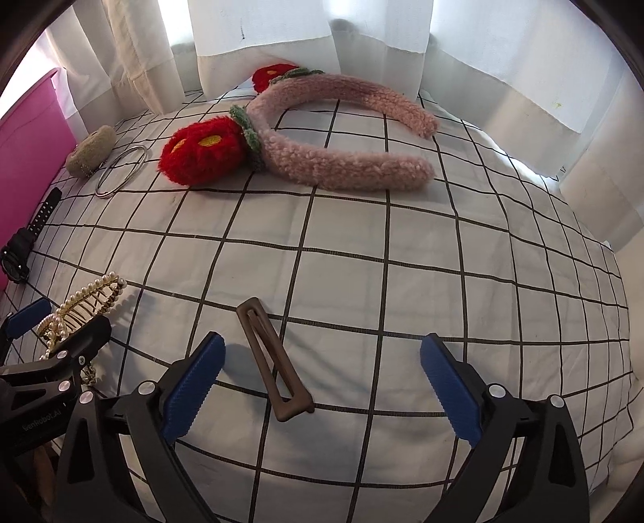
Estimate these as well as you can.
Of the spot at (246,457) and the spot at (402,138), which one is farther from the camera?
The spot at (402,138).
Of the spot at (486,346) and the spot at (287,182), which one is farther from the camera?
The spot at (287,182).
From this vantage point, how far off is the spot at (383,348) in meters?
0.112m.
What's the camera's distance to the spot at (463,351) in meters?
0.110m.
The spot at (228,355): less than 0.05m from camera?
No.
